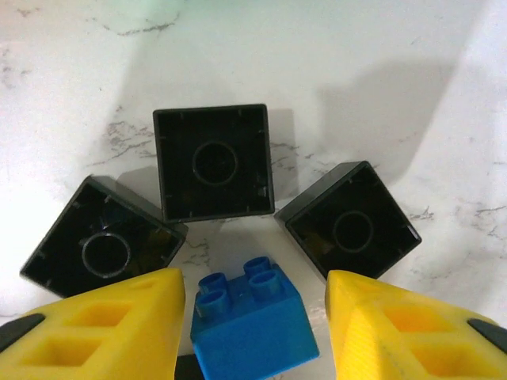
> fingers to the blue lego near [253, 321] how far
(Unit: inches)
0.6 inches.
